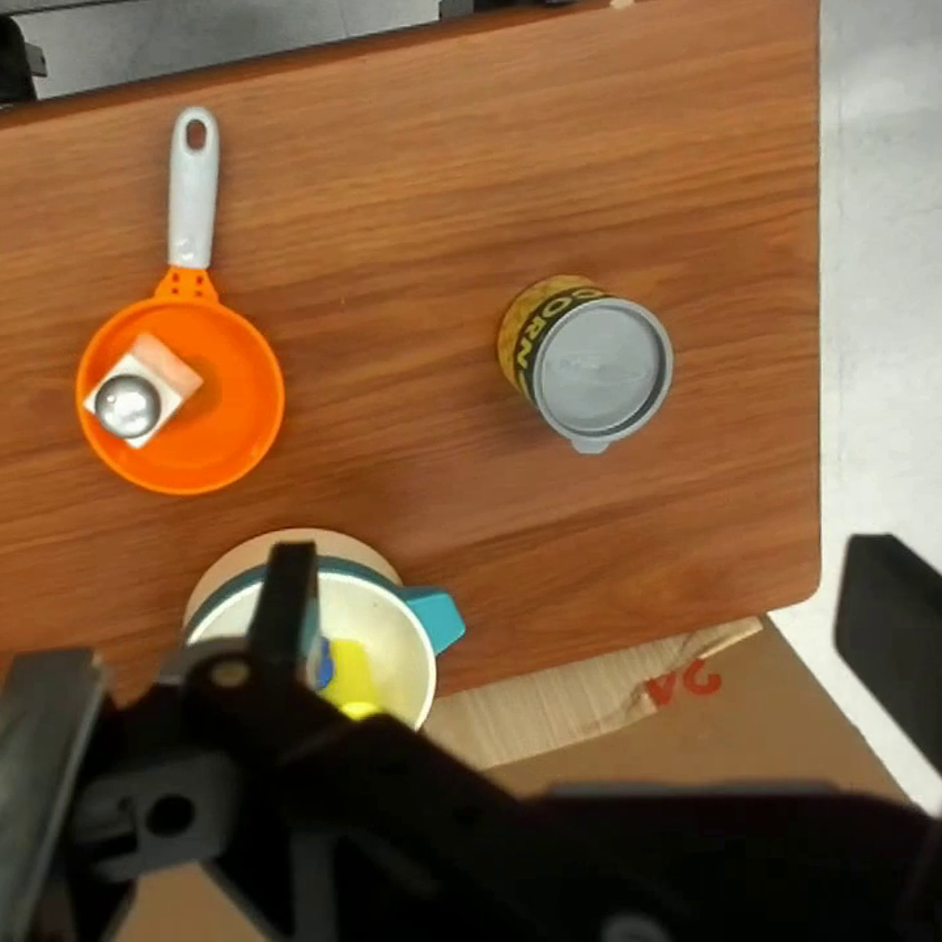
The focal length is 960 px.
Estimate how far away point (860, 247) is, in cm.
130.8
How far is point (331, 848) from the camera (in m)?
0.093
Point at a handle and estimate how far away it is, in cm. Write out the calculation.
Location: (192, 198)
Edge pixels: (191, 267), (196, 107)
Apparent span = sqrt((196 - 191)**2 + (267 - 107)**2) = 160 px
Real span ~ 6.3 cm
Depth = focal length * real span / apparent span = 960 * 6.3 / 160 = 37.8 cm
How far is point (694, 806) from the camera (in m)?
0.095
